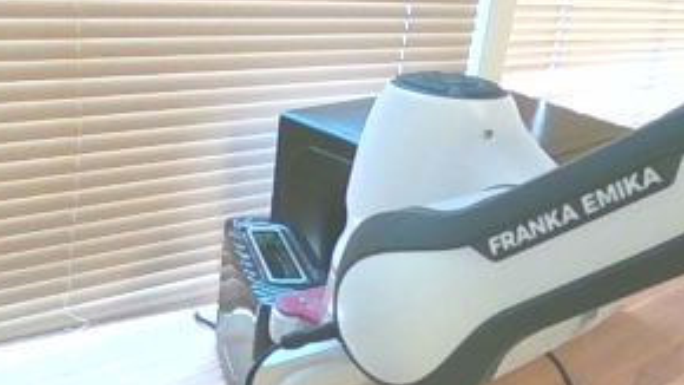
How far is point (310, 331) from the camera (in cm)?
57.6
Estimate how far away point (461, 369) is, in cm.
43.6
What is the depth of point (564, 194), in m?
0.391
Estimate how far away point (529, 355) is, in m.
0.478
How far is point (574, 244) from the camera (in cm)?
39.3
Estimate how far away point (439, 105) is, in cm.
51.5
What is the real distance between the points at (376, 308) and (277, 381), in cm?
14.7
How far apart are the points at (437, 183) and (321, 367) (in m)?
0.137
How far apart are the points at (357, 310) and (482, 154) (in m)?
0.127
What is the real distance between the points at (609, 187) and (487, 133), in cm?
15.1
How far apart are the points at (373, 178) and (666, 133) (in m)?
0.214
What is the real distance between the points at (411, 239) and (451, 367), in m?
0.062
